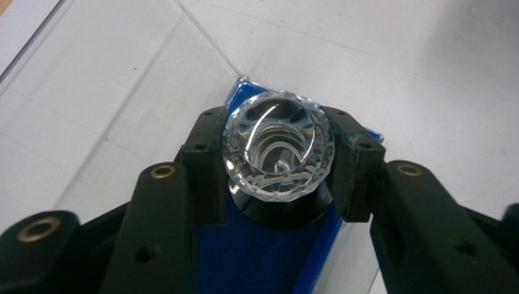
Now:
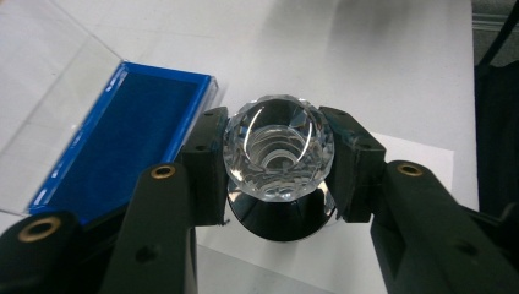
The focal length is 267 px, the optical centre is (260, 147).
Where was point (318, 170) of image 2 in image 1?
moved
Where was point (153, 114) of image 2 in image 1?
hidden
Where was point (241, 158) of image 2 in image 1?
moved
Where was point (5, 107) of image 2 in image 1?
[80, 105]
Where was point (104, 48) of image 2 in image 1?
[204, 38]
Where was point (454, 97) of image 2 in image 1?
out of view
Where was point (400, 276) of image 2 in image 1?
on the gripper
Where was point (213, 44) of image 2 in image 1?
[365, 64]
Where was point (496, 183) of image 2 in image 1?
out of view
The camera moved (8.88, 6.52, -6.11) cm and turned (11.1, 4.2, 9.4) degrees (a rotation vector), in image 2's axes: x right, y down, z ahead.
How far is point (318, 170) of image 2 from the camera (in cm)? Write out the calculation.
Match in image 1: it moved, so can't triangulate
Depth by eye ≈ 8.4 cm
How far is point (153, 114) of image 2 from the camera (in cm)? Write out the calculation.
Match in image 1: hidden, so can't triangulate
Depth by eye ≈ 19.7 cm
